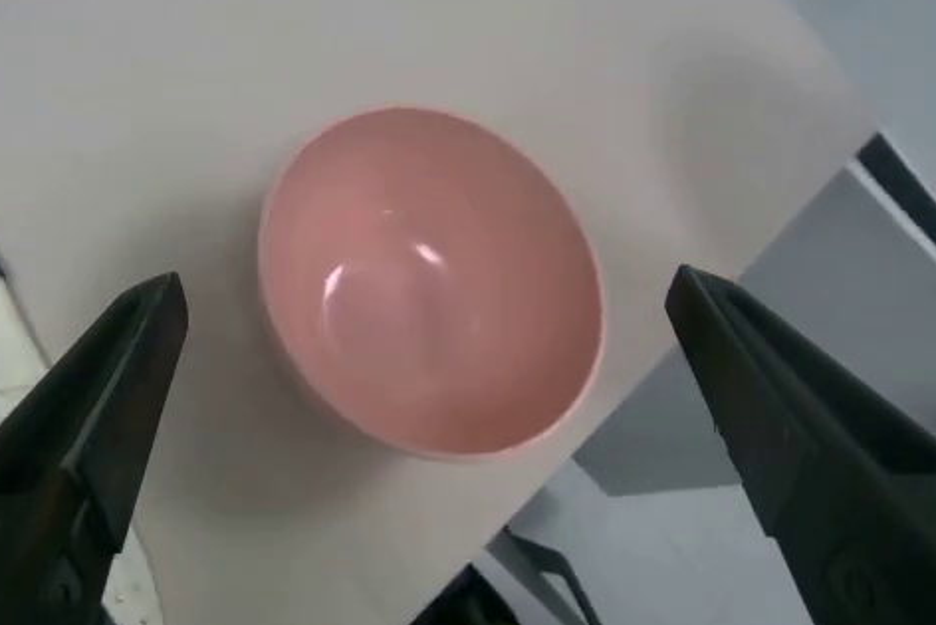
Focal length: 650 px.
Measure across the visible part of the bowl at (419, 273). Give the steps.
Real size ≈ 14.5 cm
Edges: (299, 153), (562, 415)
Apparent size = √((562 - 299)² + (415 - 153)²) = 371 px
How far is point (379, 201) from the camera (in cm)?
30.5
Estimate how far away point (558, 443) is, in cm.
33.8
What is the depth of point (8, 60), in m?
0.293
